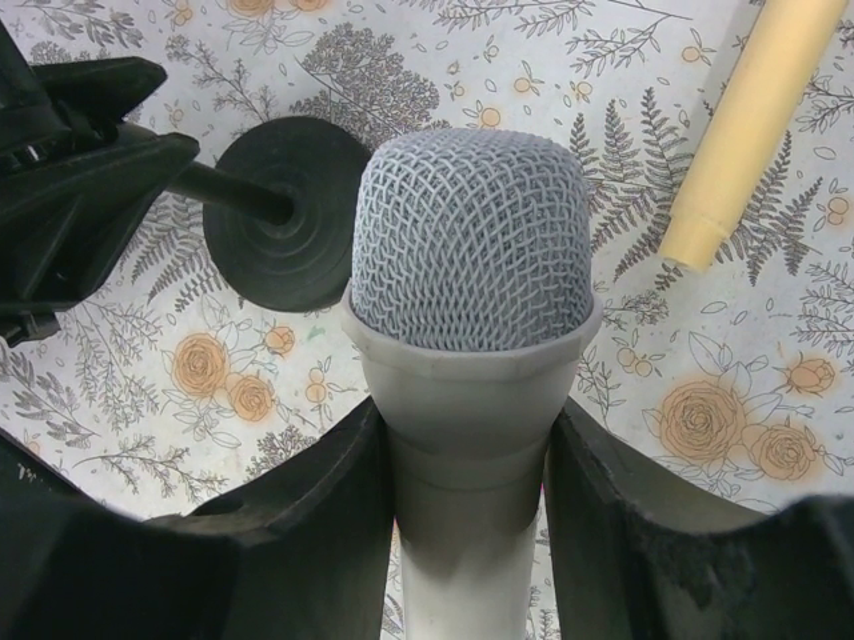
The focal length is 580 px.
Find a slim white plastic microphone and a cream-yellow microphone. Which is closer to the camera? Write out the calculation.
Slim white plastic microphone: at (470, 300), depth ~ 9.4 cm
Cream-yellow microphone: at (757, 96), depth ~ 25.9 cm
Comparison: 9.4 < 25.9
Closer to the camera: slim white plastic microphone
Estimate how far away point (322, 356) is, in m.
0.34
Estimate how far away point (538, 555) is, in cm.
30.4
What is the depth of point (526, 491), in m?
0.12
